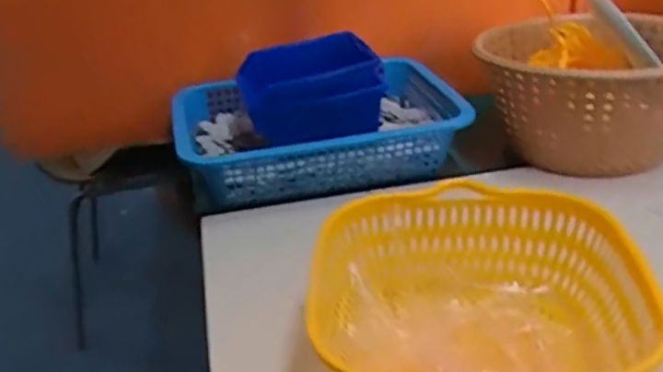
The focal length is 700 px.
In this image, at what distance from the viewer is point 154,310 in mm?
1643

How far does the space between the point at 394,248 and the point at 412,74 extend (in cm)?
36.5

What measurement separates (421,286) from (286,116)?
0.249 meters

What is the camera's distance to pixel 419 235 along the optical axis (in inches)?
20.12

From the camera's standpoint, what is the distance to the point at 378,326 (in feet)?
1.511

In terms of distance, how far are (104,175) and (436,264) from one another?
45.84 inches

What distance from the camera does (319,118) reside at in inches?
27.12

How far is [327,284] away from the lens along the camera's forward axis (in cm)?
46.0

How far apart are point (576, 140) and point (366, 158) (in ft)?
0.642

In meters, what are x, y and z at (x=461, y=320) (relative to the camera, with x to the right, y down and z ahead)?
(0.088, 0.091, 0.470)

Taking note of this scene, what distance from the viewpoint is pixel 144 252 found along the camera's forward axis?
171.9 cm

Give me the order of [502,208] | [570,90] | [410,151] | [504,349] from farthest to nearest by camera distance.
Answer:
[410,151], [570,90], [502,208], [504,349]

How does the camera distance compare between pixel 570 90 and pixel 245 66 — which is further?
pixel 245 66

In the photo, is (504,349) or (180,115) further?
(180,115)

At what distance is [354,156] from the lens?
26.01 inches

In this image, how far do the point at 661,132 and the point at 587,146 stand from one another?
0.251 feet

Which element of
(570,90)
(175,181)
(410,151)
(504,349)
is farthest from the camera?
(175,181)

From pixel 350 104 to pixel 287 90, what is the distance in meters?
0.068

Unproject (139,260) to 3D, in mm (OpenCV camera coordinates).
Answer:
(-474, 183, 1725)

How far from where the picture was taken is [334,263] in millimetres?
477

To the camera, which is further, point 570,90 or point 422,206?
point 570,90

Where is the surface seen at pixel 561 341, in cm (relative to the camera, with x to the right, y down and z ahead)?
(14.0, 9.5, 42.6)

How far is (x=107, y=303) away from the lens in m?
1.786
